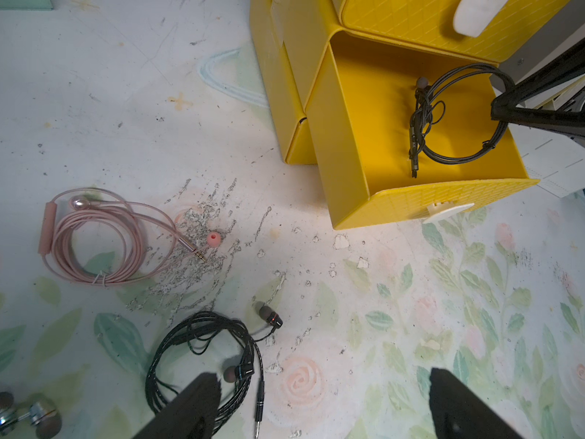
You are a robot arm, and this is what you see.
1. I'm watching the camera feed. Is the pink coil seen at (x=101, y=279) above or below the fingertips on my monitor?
Above
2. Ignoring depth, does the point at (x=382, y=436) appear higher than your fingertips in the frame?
Nope
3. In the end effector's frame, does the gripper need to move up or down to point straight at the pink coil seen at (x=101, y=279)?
Down
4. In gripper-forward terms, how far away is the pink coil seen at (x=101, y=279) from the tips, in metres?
0.097 m
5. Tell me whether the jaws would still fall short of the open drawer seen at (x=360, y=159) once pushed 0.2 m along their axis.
Nope
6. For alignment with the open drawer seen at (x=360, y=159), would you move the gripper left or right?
Right
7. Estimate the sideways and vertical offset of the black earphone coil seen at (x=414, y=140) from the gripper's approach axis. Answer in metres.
0.085 m right, then 0.058 m up
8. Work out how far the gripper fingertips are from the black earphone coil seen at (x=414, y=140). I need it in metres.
0.207 m
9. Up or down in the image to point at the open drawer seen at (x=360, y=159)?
Up
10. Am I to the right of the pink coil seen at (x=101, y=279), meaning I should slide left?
Yep
